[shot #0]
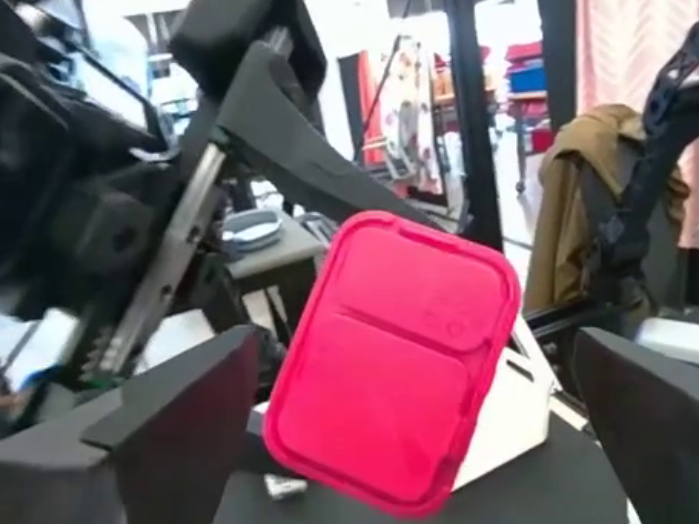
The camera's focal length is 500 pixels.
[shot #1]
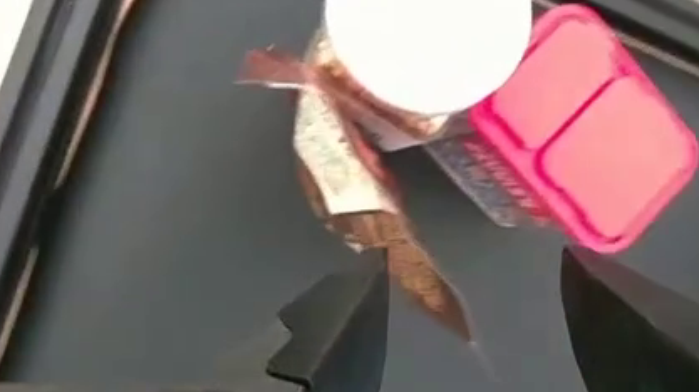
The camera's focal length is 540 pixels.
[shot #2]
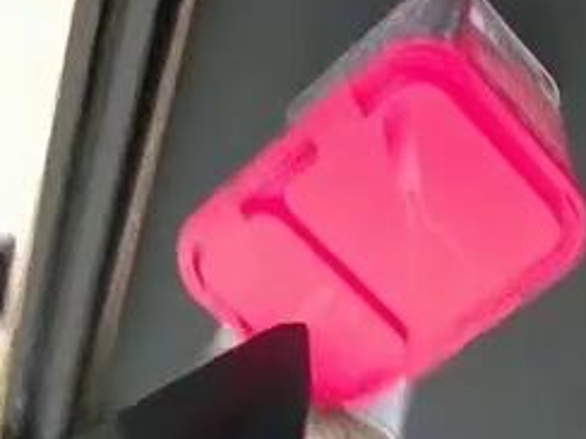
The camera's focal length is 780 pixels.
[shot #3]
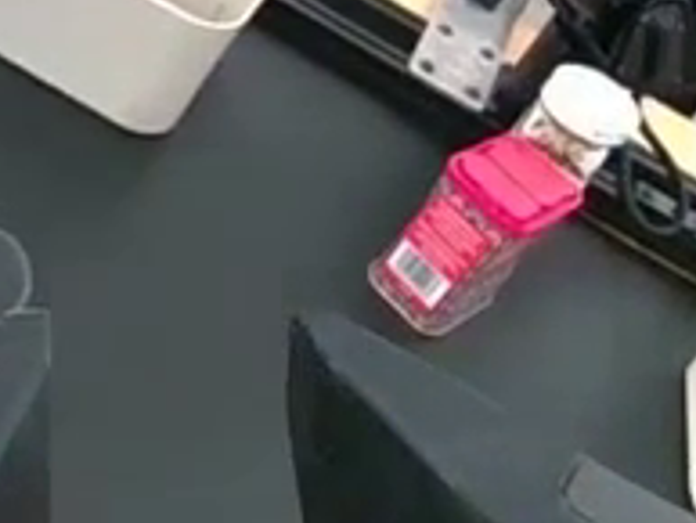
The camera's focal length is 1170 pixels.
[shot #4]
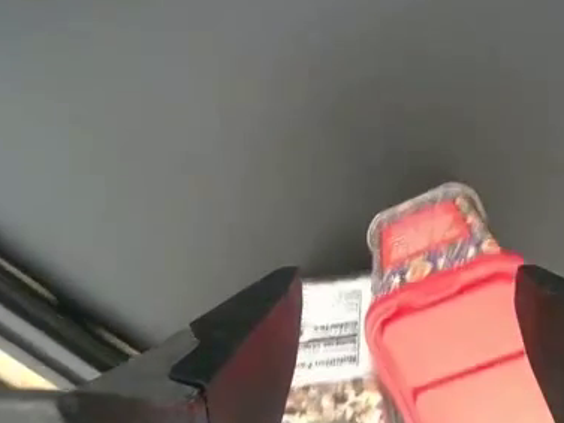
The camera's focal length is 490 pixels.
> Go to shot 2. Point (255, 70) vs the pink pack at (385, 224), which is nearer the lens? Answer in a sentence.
In the comparison between point (255, 70) and the pink pack at (385, 224), the closer to the camera is the pink pack at (385, 224).
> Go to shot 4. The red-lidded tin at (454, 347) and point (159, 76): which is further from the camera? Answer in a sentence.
Comparing the red-lidded tin at (454, 347) with point (159, 76), the object at greater depth is point (159, 76).
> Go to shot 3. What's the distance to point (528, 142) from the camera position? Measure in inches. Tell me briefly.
Point (528, 142) appears at a camera distance of 24 inches.
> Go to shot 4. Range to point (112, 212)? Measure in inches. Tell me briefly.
Measured from the camera, point (112, 212) is 8 inches away.
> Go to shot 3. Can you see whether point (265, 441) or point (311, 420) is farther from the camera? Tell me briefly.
For point (265, 441) versus point (311, 420), the deeper object is point (265, 441).
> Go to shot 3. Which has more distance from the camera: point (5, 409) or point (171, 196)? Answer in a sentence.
Ranking point (171, 196) and point (5, 409) by depth, the farther comes out as point (171, 196).
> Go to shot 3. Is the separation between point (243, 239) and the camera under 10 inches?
No
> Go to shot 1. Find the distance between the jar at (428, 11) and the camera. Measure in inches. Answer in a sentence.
The distance between the lens and the jar at (428, 11) is 5 inches.
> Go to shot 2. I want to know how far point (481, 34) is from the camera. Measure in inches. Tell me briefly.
From the lens, point (481, 34) is about 6 inches away.
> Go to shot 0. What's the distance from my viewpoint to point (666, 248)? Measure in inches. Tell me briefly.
The range from the camera to point (666, 248) is 41 inches.
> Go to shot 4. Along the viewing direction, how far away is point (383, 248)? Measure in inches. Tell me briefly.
In camera coordinates, point (383, 248) has a depth of 6 inches.
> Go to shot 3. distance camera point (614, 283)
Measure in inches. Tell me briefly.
Point (614, 283) lies at roughly 28 inches from the camera.
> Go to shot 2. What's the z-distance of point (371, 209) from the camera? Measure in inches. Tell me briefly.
The camera is separated from point (371, 209) by 5 inches.
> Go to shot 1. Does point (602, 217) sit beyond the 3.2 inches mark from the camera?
Yes
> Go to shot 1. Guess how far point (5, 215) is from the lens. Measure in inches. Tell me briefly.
Point (5, 215) is at a depth of 8 inches.
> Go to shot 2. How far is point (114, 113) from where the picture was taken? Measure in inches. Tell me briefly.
Measured from the camera, point (114, 113) is 8 inches away.
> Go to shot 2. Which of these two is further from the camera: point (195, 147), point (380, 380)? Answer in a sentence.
As for point (195, 147) and point (380, 380), the farther away is point (195, 147).
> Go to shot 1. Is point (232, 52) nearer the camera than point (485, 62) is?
No
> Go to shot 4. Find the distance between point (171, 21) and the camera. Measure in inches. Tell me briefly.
Looking through the camera, point (171, 21) is about 7 inches away.
